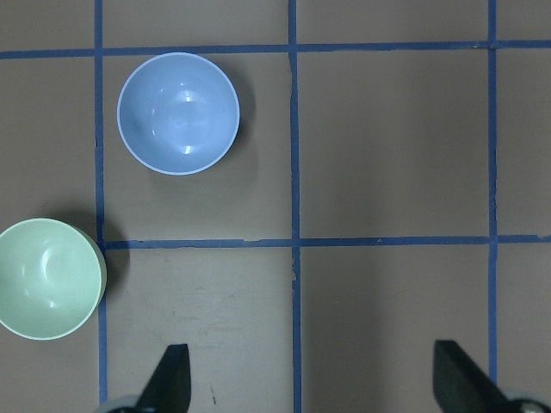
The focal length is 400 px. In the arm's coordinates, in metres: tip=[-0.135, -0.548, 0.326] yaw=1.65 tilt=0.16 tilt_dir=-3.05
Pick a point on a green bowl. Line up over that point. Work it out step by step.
Green bowl: pixel (52, 264)
Where the gripper would land: (291, 266)
Error right in the image ≈ -0.293 m
Error up in the image ≈ 0.007 m
Image right, in the arm's axes = (cos(yaw), sin(yaw)) = (cos(1.65), sin(1.65)) = (-0.079, 0.997)
Image up, in the arm's axes = (-sin(yaw), cos(yaw)) = (-0.997, -0.079)
Move = error right × image right + error up × image up = -0.293 × (-0.079, 0.997) + 0.007 × (-0.997, -0.079) = (0.016, -0.293) m
Target = tip + move = (-0.135, -0.548) + (0.016, -0.293) = (-0.119, -0.841) m
Length of the move = √(0.016² + (-0.293)²) = 0.293 m
Lined up before the move (within 0.02 m)? 0.293 ≥ 0.02, so no
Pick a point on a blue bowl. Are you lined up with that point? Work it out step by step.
Blue bowl: pixel (178, 103)
Where the gripper would land: (291, 266)
Error right in the image ≈ -0.134 m
Error up in the image ≈ 0.201 m
Image right, in the arm's axes = (cos(yaw), sin(yaw)) = (cos(1.65), sin(1.65)) = (-0.079, 0.997)
Image up, in the arm's axes = (-sin(yaw), cos(yaw)) = (-0.997, -0.079)
Move = error right × image right + error up × image up = -0.134 × (-0.079, 0.997) + 0.201 × (-0.997, -0.079) = (-0.190, -0.149) m
Target = tip + move = (-0.135, -0.548) + (-0.190, -0.149) = (-0.325, -0.697) m
Length of the move = √((-0.190)² + (-0.149)²) = 0.241 m
Lined up (within 0.02 m)? 0.241 ≥ 0.02, so no
